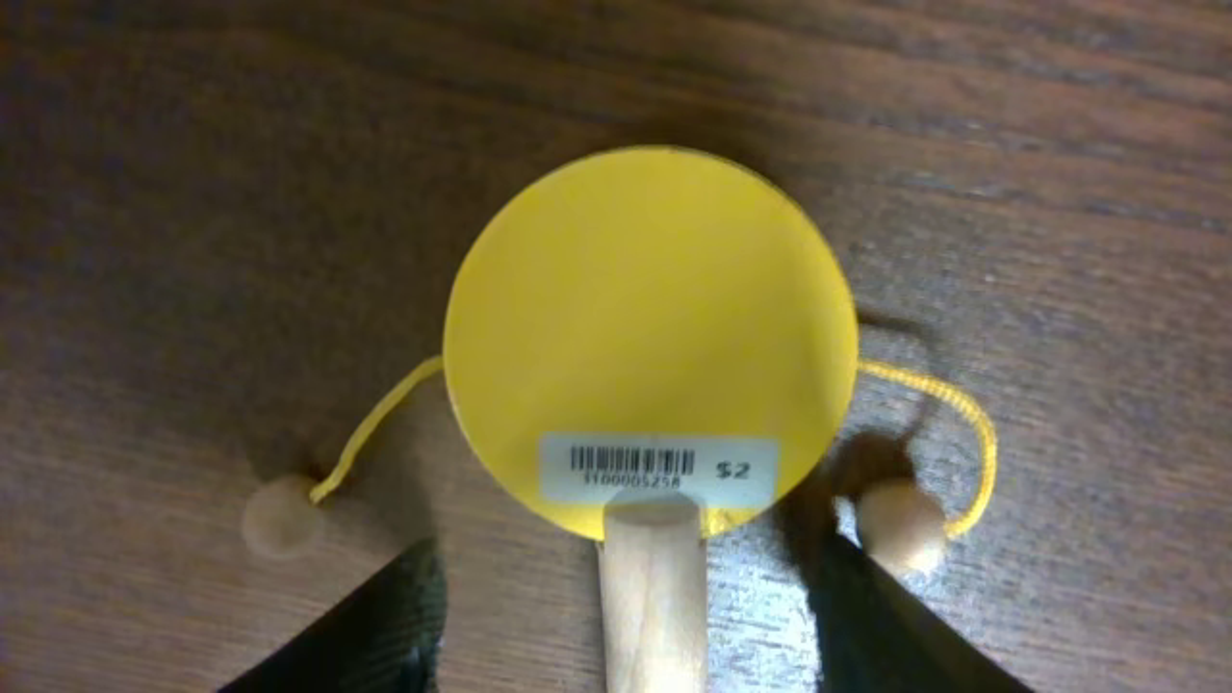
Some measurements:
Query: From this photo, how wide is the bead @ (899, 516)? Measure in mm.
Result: 12 millimeters
